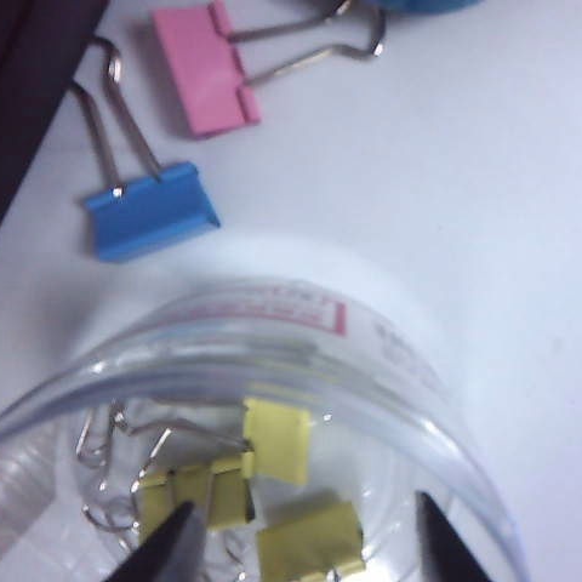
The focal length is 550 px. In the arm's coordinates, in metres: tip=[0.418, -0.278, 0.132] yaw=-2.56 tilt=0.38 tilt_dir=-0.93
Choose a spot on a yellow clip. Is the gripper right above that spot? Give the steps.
Yellow clip: pixel (312, 542)
Where the gripper would land: (328, 425)
Gap right in the image ~ -0.003 m
Gap up in the image ~ -0.028 m
Image right, in the arm's axes = (cos(yaw), sin(yaw)) = (cos(-2.56), sin(-2.56)) = (-0.836, -0.549)
Image up, in the arm's axes = (-sin(yaw), cos(yaw)) = (0.549, -0.836)
Move = gap right * image right + gap up * image up = -0.003 * (-0.836, -0.549) + (-0.028) * (0.549, -0.836) = (-0.013, 0.025) m
New position = tip + move = (0.418, -0.278) + (-0.013, 0.025) = (0.405, -0.253) m
Distance to move = sqrt((-0.013)**2 + 0.025**2) = 0.028 m
Lined up (within 0.02 m)? 0.028 >= 0.02, so no
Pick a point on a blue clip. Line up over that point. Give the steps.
Blue clip: pixel (153, 212)
Where the gripper would land: (328, 425)
Gap right in the image ~ -0.038 m
Gap up in the image ~ 0.050 m
Image right, in the arm's axes = (cos(yaw), sin(yaw)) = (cos(-2.56), sin(-2.56)) = (-0.836, -0.549)
Image up, in the arm's axes = (-sin(yaw), cos(yaw)) = (0.549, -0.836)
Move = gap right * image right + gap up * image up = -0.038 * (-0.836, -0.549) + 0.050 * (0.549, -0.836) = (0.059, -0.021) m
New position = tip + move = (0.418, -0.278) + (0.059, -0.021) = (0.477, -0.299) m
Distance to move = sqrt(0.059**2 + (-0.021)**2) = 0.063 m
Lined up before moving (within 0.02 m)? 0.063 >= 0.02, so no
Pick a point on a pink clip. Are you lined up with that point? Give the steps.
Pink clip: pixel (212, 69)
Where the gripper would land: (328, 425)
Gap right in the image ~ -0.025 m
Gap up in the image ~ 0.080 m
Image right, in the arm's axes = (cos(yaw), sin(yaw)) = (cos(-2.56), sin(-2.56)) = (-0.836, -0.549)
Image up, in the arm's axes = (-sin(yaw), cos(yaw)) = (0.549, -0.836)
Move = gap right * image right + gap up * image up = -0.025 * (-0.836, -0.549) + 0.080 * (0.549, -0.836) = (0.065, -0.053) m
New position = tip + move = (0.418, -0.278) + (0.065, -0.053) = (0.483, -0.331) m
Distance to move = sqrt(0.065**2 + (-0.053)**2) = 0.084 m
Lined up (within 0.02 m)? 0.084 >= 0.02, so no
